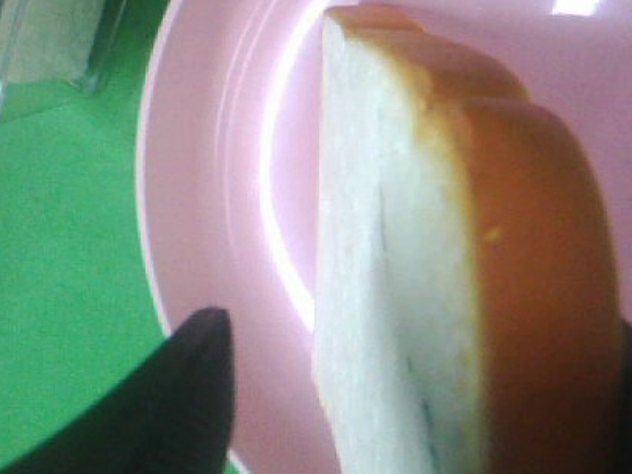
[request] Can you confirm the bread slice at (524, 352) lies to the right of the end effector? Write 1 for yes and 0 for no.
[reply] 1
